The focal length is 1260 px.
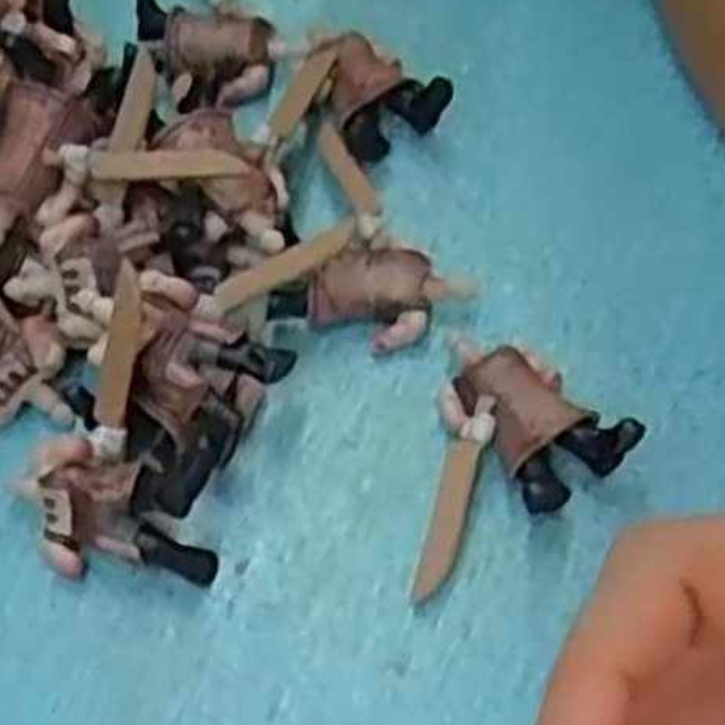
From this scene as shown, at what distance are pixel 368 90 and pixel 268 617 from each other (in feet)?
0.570

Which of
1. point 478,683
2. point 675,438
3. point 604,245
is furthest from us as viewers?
point 604,245

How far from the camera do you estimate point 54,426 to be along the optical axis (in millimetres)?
361

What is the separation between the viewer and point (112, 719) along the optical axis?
31.9cm

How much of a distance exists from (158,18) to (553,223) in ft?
0.496

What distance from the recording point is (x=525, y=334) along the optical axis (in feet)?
1.241

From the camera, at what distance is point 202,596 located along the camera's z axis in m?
0.336

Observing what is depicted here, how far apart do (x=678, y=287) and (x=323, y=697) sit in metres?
0.164

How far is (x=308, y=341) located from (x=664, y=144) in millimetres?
137

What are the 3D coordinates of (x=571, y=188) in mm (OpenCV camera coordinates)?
(67, -56, 410)

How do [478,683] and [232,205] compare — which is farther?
[232,205]

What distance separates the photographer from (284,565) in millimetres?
341

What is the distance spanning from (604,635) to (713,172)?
0.871 feet

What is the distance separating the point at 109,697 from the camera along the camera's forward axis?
322 mm

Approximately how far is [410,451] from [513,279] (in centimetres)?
6.7

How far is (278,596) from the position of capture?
13.24 inches

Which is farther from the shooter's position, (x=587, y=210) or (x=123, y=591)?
(x=587, y=210)

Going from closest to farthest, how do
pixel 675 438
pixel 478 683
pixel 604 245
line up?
pixel 478 683 → pixel 675 438 → pixel 604 245

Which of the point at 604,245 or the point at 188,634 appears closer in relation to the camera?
the point at 188,634

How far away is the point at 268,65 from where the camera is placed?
42.3 centimetres

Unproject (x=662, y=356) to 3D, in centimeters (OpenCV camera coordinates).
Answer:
(8.8, -0.2, 37.4)

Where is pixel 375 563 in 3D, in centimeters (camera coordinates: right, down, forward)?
(0.4, 5.4, 34.1)

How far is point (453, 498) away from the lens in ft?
1.128
